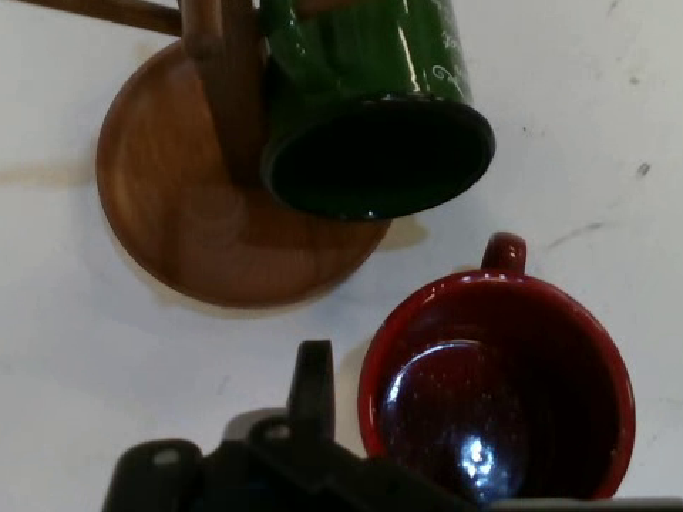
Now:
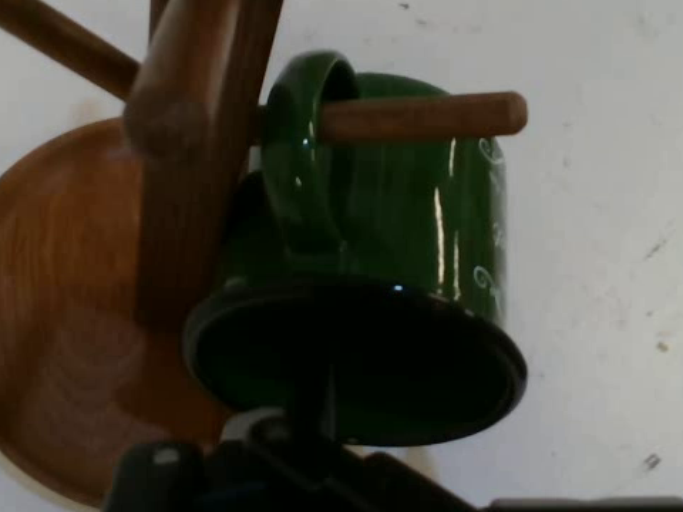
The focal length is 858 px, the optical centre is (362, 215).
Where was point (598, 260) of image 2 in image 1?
[568, 30]
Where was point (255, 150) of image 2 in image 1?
[266, 39]
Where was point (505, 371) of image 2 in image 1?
[478, 133]
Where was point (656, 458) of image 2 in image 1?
[647, 166]
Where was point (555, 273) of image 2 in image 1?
[535, 52]
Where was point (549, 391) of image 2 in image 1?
[551, 142]
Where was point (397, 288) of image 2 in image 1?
[386, 97]
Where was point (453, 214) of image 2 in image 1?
[413, 35]
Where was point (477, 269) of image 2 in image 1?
[434, 67]
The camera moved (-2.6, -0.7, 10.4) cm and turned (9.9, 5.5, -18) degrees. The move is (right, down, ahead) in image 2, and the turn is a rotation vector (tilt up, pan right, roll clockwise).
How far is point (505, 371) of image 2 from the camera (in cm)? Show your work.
Same point in image 1: (478, 133)
Lens distortion: small
Corrected for the turn = (478, 133) rotated by (-9.9, -5.5, 18) degrees = (393, 306)
Disparity in x = 393 − 505 = -112 px
Pixels from centre = 393 − 362 = 31 px
Depth = (focal length × move right − pixels from centre × move ahead) / disparity = (858 × (-2.6) − 31 × 10.4) / (-112) = (-2230.8 − 322.4) / (-112) = -2553.2 / (-112) = 22.8 cm
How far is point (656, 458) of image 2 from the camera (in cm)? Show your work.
Same point in image 1: (647, 166)
Lens distortion: small
Corrected for the turn = (647, 166) rotated by (-9.9, -5.5, 18) degrees = (541, 389)
Disparity in x = 541 − 656 = -115 px
Pixels from centre = 541 − 362 = 179 px
Depth = (focal length × move right − pixels from centre × move ahead) / disparity = (858 × (-2.6) − 179 × 10.4) / (-115) = (-2230.8 − 1861.6) / (-115) = -4092.4 / (-115) = 35.6 cm
